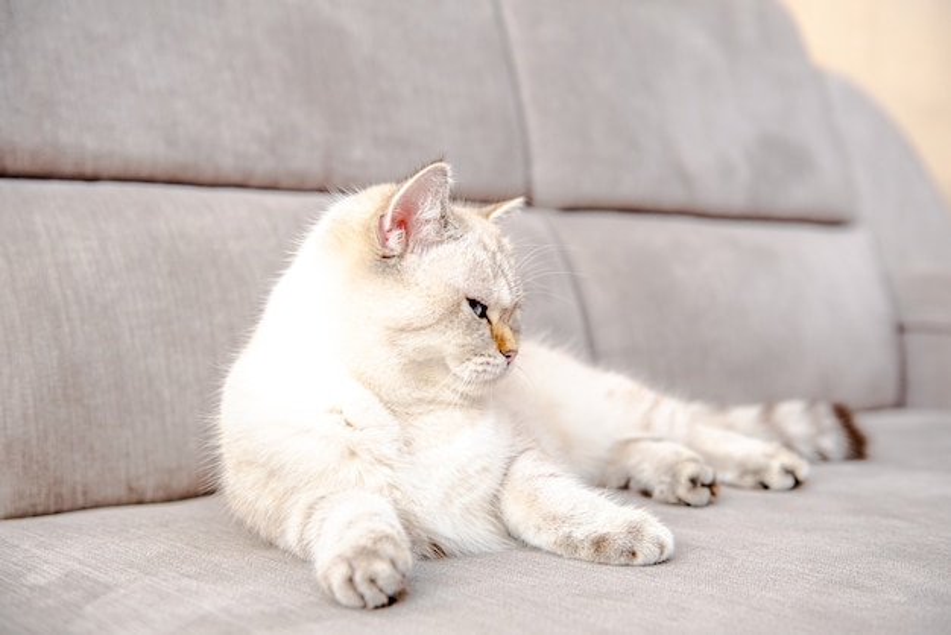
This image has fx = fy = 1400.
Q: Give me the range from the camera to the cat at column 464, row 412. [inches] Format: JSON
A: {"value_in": 48.6}
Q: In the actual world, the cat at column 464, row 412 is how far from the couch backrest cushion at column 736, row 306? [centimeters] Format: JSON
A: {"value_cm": 72.1}
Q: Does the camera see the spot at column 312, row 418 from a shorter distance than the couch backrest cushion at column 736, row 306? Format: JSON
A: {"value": true}
